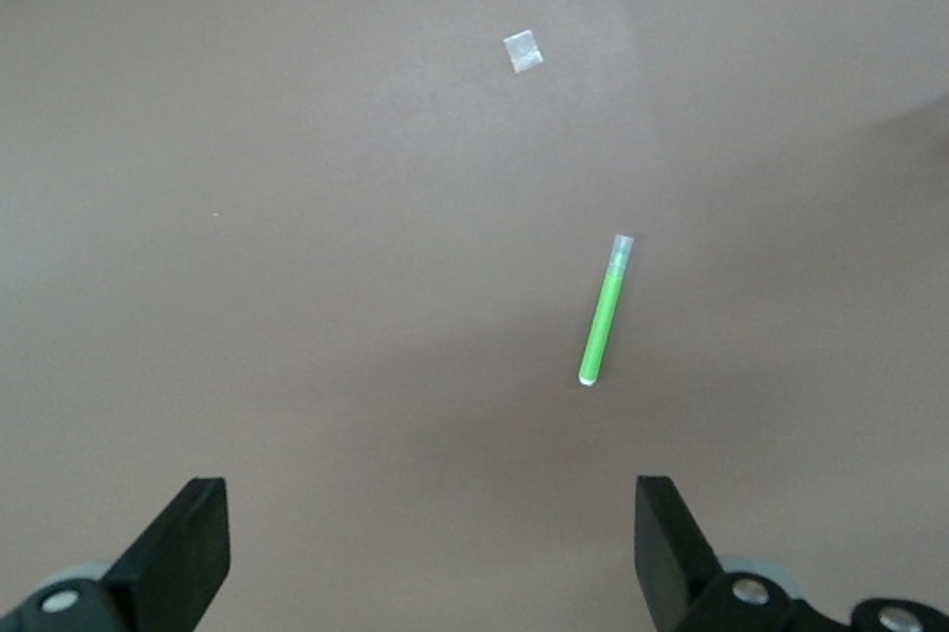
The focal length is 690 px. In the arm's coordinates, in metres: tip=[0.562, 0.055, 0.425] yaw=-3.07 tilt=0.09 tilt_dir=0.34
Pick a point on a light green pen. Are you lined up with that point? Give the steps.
Light green pen: pixel (611, 285)
Spot straight below the gripper: (507, 247)
Offset right in the image ≈ 0.087 m
Offset up in the image ≈ -0.033 m
Image right, in the arm's axes = (cos(yaw), sin(yaw)) = (cos(-3.07), sin(-3.07)) = (-0.997, -0.072)
Image up, in the arm's axes = (-sin(yaw), cos(yaw)) = (0.072, -0.997)
Move = offset right × image right + offset up × image up = 0.087 × (-0.997, -0.072) + (-0.033) × (0.072, -0.997) = (-0.089, 0.027) m
Goal = tip + move = (0.562, 0.055) + (-0.089, 0.027) = (0.473, 0.082) m
Distance to move = √((-0.089)² + 0.027²) = 0.093 m
Lined up (within 0.02 m)? 0.093 ≥ 0.02, so no
